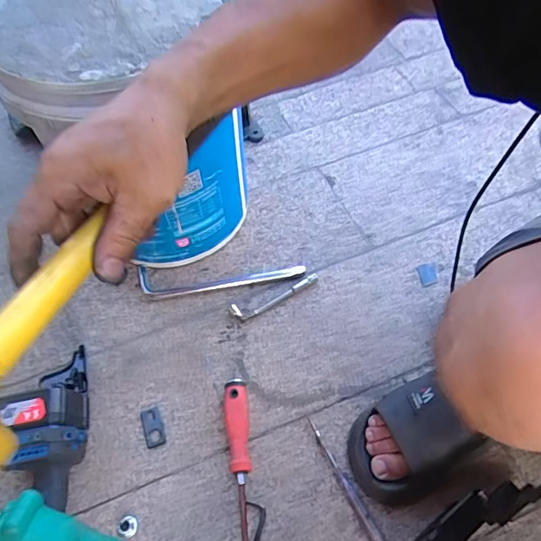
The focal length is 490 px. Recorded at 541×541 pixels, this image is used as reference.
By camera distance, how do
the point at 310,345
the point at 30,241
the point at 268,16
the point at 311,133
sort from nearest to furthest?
the point at 30,241, the point at 268,16, the point at 310,345, the point at 311,133

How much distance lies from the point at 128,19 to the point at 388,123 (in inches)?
21.09

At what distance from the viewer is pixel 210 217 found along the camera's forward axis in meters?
0.700

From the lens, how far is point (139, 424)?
24.49 inches

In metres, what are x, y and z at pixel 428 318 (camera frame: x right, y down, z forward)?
(0.221, 0.068, 0.680)

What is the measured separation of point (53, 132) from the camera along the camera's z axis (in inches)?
20.38

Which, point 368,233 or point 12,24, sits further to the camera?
point 368,233

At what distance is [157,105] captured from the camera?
0.281 meters

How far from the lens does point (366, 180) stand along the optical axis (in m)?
0.832

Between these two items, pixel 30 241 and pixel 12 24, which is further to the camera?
pixel 12 24

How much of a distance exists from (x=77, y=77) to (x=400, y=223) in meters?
0.503

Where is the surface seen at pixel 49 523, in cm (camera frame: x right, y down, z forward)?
(-9.8, 11.3, 21.2)

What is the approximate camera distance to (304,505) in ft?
1.816

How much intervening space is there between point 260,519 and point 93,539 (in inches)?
14.85

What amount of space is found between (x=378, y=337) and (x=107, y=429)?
0.380 meters

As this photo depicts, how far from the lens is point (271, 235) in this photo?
2.584 feet

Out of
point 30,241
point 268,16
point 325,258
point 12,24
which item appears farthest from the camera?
point 325,258

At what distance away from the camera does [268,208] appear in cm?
81.5

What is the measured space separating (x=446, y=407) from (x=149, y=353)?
393 mm

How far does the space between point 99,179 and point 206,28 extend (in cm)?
11.5

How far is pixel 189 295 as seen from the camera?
721 mm

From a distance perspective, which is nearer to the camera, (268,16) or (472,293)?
(472,293)

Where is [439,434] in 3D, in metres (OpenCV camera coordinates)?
(0.191, 0.187, 0.541)
